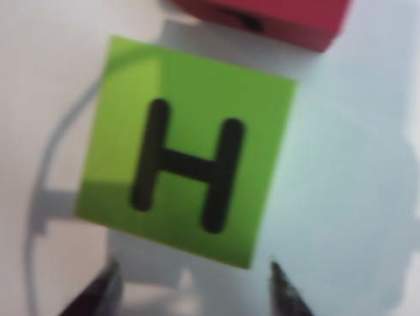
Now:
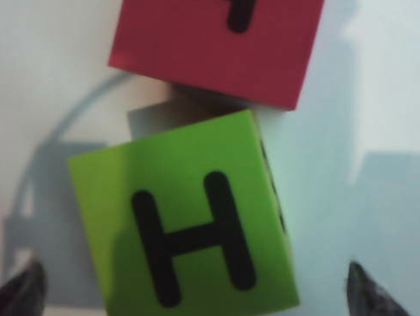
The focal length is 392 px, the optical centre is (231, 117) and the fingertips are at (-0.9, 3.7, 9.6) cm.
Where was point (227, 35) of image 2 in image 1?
out of view
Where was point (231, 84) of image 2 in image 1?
[270, 5]
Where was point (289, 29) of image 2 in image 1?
out of view
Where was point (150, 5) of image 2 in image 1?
out of view
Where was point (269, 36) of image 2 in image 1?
out of view
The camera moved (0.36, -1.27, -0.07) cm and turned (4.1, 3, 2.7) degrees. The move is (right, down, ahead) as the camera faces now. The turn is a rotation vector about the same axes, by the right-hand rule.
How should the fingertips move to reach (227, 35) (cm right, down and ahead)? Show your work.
Match in image 1: out of view, so can't triangulate
Estimated depth ≈ 10.1 cm
Right of the camera = (x - centre x) * depth / focal length = (227 - 231) * 10.1 / 392 = -0.1 cm
Down from the camera = (y - centre y) * depth / focal length = (35 - 117) * 10.1 / 392 = -2.1 cm
From the fingertips = (right, down, depth) - fingertips = (-0.1, -2.1, 10.1) - (-0.9, 3.7, 9.6) = (0.8, -5.8, 0.5) cm
Between the fingers? no
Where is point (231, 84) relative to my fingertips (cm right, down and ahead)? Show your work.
Match in image 1: (270, 5)
Lens distortion: small
With the camera's turn undone = (270, 5) rotated by (-4.1, -3, -2.7) degrees = (244, 34)
Shift in y = 34 - 84 = -50 px
Pixels from centre = 34 - 117 = -83 px
Depth = (focal length * move down - pixels from centre * move ahead) / shift = (392 * (-1.27) - (-83) * (-0.07)) / (-50) = (-497.84 - 5.81) / (-50) = -503.65 / (-50) = 10.1 cm
Right of the camera = (x - centre x) * depth / focal length = (231 - 231) * 10.1 / 392 = 0.0 cm
Down from the camera = (y - centre y) * depth / focal length = (84 - 117) * 10.1 / 392 = -0.9 cm
From the fingertips = (right, down, depth) - fingertips = (0.0, -0.9, 10.1) - (-0.9, 3.7, 9.6) = (0.9, -4.6, 0.5) cm
Between the fingers? no
